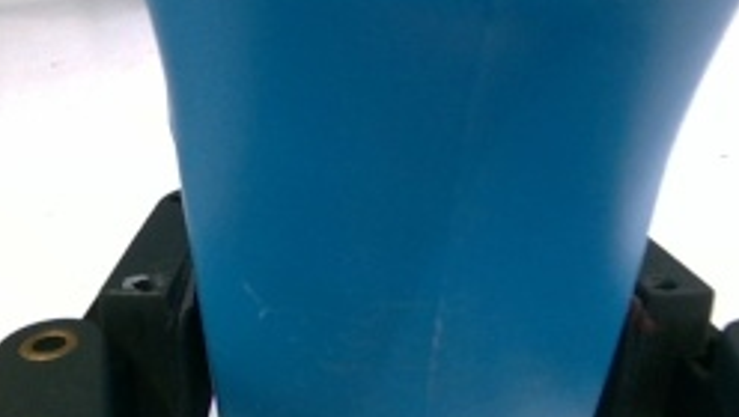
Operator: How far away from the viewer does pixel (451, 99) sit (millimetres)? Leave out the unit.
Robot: 46
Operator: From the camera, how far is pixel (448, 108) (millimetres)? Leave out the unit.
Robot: 46
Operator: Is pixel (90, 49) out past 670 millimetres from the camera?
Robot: no
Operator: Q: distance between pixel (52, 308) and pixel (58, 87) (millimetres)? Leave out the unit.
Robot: 173
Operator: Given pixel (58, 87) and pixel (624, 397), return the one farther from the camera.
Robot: pixel (58, 87)
